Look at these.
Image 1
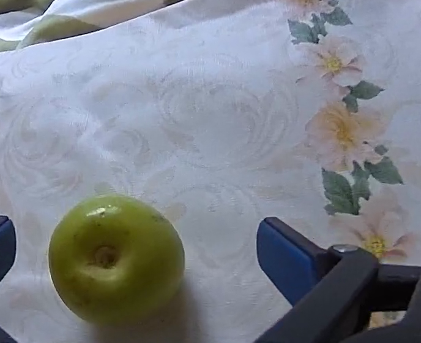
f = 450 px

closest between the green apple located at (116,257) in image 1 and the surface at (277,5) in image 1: the green apple located at (116,257) in image 1
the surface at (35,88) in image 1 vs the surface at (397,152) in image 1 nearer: the surface at (397,152) in image 1
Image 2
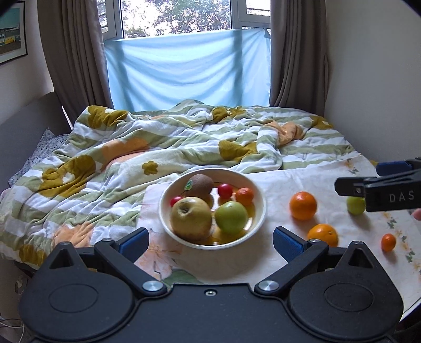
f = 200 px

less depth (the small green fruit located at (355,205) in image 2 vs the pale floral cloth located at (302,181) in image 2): the small green fruit
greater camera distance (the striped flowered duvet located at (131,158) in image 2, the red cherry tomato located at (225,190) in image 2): the striped flowered duvet
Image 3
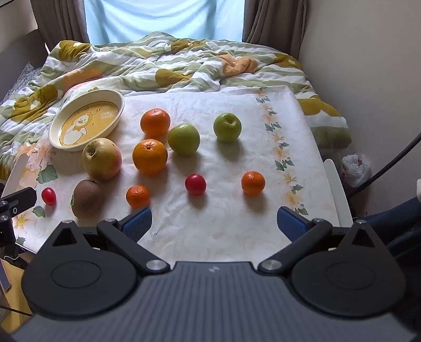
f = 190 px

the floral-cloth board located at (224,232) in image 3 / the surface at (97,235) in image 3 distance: 20.1 cm
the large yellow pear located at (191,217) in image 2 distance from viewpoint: 28.4 cm
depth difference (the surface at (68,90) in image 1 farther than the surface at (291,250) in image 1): 12.8 cm
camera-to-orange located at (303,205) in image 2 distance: 31.9 cm
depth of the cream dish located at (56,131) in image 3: 33.6 cm
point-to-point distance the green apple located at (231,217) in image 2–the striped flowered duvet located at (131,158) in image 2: 62.6 cm
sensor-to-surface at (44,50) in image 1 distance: 28.2 cm
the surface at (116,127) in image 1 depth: 22.7 cm
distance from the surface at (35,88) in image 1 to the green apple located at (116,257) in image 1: 14.6 cm
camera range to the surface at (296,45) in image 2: 100.6 cm
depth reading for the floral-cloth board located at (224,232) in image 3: 25.5 cm
